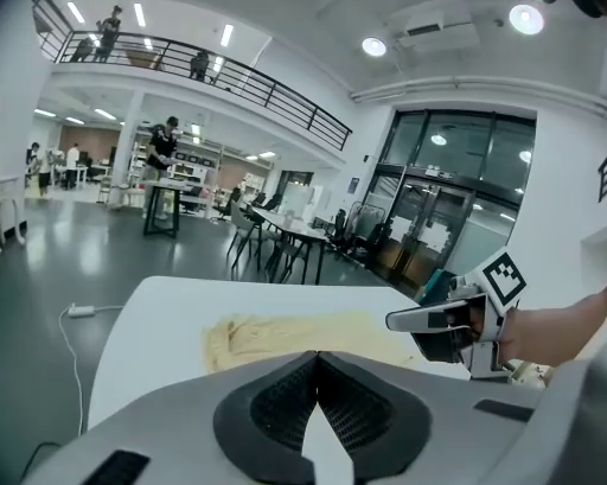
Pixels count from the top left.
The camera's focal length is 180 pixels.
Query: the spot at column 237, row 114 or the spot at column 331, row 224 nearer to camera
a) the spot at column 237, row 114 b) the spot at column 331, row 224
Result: a
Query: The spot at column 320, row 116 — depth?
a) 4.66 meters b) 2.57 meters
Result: a
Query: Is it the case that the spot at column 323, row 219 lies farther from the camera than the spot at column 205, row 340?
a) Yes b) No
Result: a
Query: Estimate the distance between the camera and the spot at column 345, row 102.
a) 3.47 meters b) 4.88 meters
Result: b
